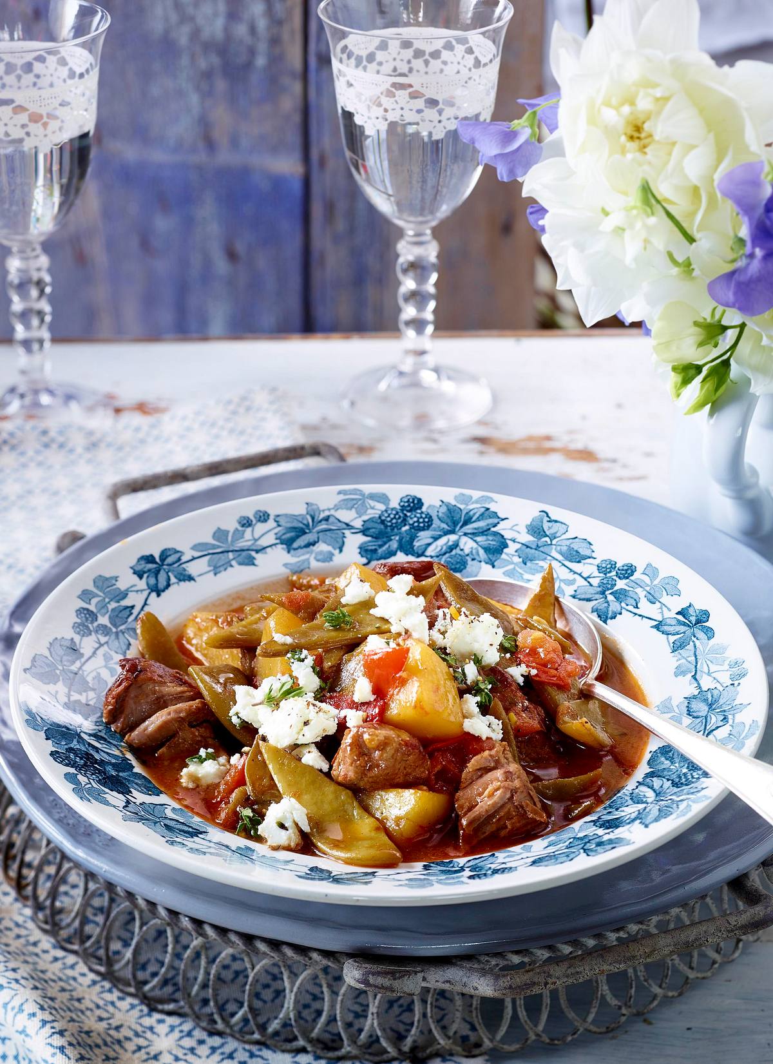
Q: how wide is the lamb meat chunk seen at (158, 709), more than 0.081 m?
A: No
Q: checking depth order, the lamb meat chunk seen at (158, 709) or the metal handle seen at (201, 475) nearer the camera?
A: Checking the lamb meat chunk seen at (158, 709) against the metal handle seen at (201, 475), the one with less depth is the lamb meat chunk.
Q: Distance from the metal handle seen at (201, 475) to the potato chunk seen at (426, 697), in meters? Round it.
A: Between the potato chunk seen at (426, 697) and the metal handle seen at (201, 475), the distance is 0.20 m.
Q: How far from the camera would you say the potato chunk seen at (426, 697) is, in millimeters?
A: Seen from the camera, the potato chunk seen at (426, 697) lies at a depth of 552 mm.
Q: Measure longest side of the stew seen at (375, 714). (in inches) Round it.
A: A ruler laid along the stew seen at (375, 714) would read about 7 in.
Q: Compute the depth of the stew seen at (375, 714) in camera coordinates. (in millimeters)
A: Seen from the camera, the stew seen at (375, 714) lies at a depth of 560 mm.
